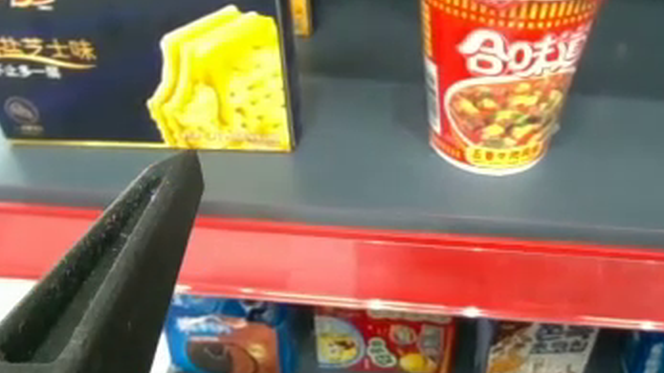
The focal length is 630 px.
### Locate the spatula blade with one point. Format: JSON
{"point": null}

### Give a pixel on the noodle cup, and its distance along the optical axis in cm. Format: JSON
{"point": [515, 44], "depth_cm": 25.7}

